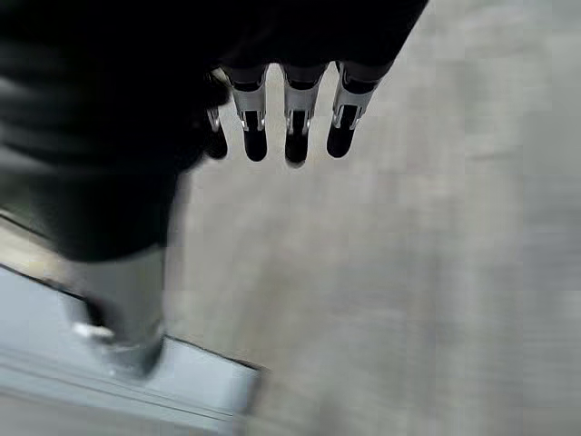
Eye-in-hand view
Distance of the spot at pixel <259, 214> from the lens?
1.057 m

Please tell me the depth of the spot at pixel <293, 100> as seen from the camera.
0.153 m

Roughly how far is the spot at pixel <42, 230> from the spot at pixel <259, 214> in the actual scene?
0.999 m

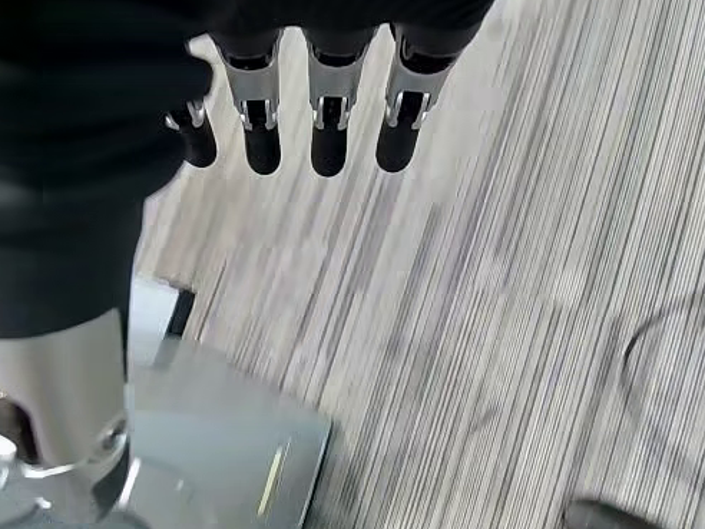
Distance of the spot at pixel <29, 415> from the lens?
0.063 m

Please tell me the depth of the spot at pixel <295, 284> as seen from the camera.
0.975 m

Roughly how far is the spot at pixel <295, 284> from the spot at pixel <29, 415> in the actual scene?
0.915 m

